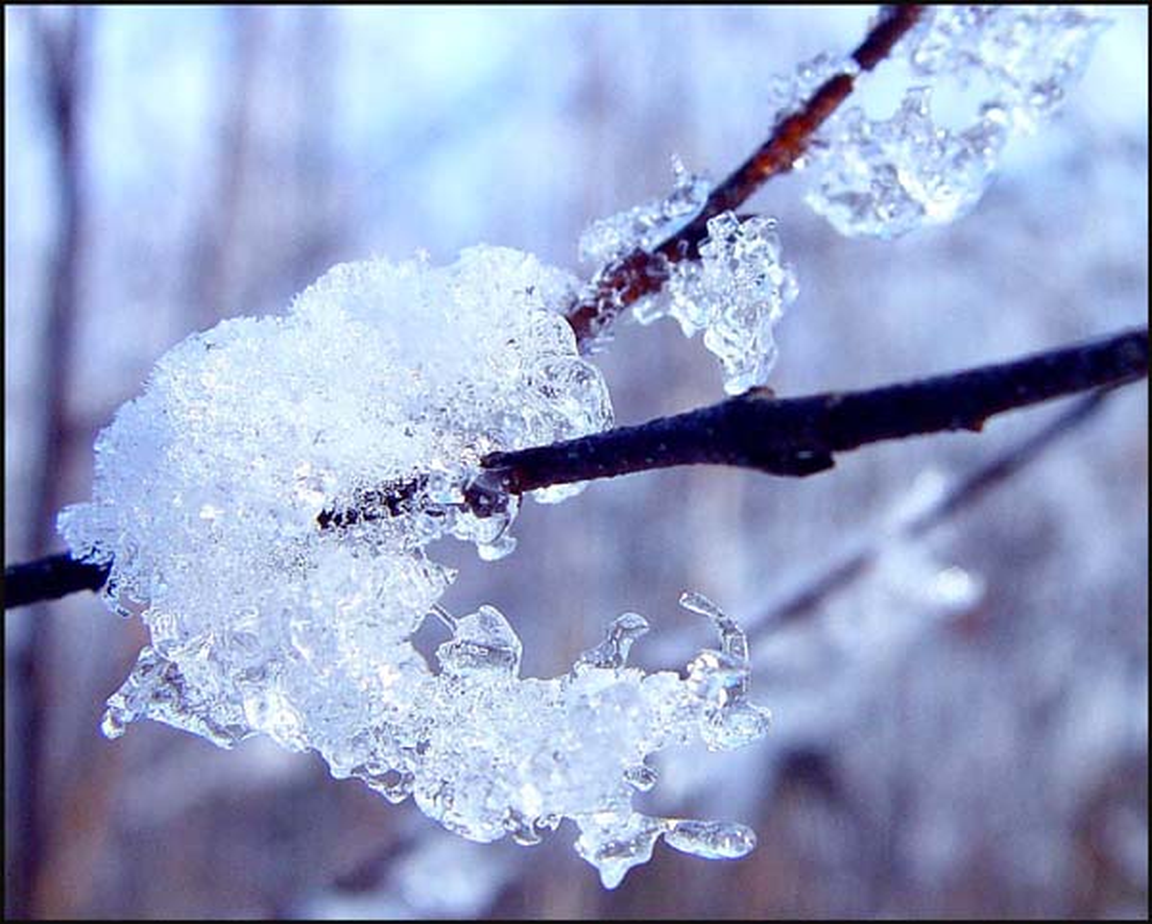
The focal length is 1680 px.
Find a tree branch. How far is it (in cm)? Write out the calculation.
Position in the image: (726, 442)
Endpoints: (4, 581), (1141, 358)
Span in pixels = √((1141 − 4)² + (581 − 358)²) = 1159 px
Actual span ≈ 8.0 cm
Distance from the camera = focal length × actual span / span in pixels = 1680 × 8.0 / 1159 = 11.6 cm
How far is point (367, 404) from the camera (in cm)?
15.3
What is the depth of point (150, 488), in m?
0.152
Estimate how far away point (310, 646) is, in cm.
14.9
